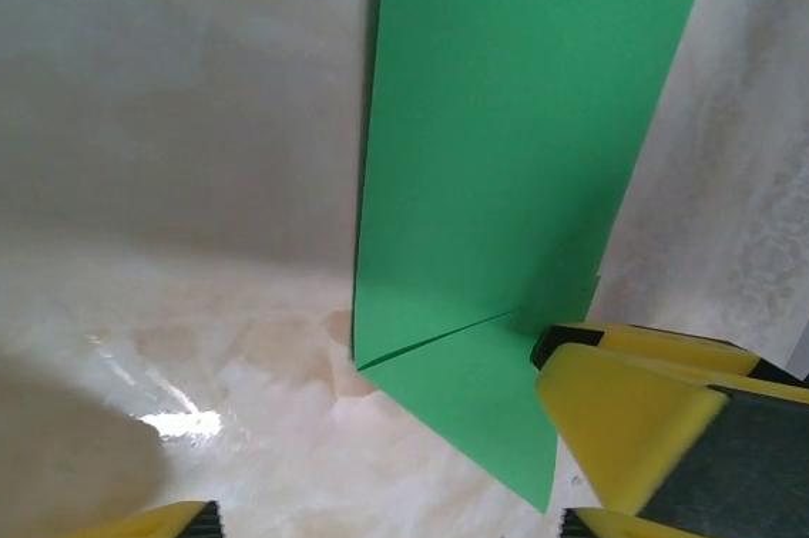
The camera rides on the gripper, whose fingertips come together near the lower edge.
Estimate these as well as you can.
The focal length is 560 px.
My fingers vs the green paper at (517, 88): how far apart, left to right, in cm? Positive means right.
+2.7

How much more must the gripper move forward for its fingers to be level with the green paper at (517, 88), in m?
0.061

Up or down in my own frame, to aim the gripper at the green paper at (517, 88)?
up

